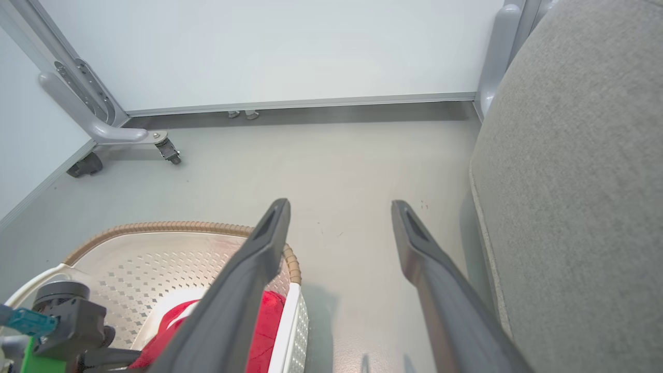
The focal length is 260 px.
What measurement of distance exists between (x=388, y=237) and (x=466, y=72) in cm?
36.8

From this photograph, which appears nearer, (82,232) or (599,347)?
(599,347)

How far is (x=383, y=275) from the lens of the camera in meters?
0.373

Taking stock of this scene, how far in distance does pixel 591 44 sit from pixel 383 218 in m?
0.331

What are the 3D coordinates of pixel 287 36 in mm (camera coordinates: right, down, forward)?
(-86, -298, 505)

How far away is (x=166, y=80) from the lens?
0.621 m

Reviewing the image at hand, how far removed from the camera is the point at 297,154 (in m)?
0.595

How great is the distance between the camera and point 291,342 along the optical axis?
0.646 ft

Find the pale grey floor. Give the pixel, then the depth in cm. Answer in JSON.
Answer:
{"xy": [336, 149], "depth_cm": 58.4}

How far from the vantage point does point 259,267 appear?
0.079m

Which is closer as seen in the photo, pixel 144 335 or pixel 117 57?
pixel 144 335

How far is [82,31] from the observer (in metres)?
0.554

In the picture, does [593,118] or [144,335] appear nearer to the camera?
[593,118]

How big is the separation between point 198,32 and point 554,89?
2.017 ft

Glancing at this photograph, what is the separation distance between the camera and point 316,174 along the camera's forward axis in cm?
53.8

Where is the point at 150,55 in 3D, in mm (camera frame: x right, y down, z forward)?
(-419, -303, 576)

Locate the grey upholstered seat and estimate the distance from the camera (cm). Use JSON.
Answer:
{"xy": [580, 181], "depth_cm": 14.1}

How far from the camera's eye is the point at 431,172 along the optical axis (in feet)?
1.621

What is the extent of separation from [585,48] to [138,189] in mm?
771
